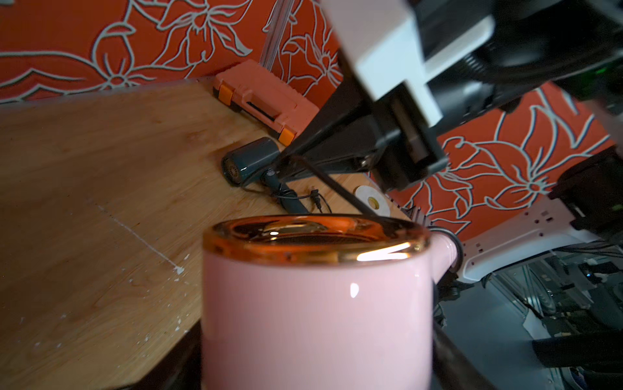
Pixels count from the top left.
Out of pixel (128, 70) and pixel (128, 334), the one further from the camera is pixel (128, 70).
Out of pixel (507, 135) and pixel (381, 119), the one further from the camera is pixel (507, 135).
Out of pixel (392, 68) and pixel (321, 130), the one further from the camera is pixel (321, 130).
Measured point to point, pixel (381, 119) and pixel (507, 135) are 62 centimetres apart.
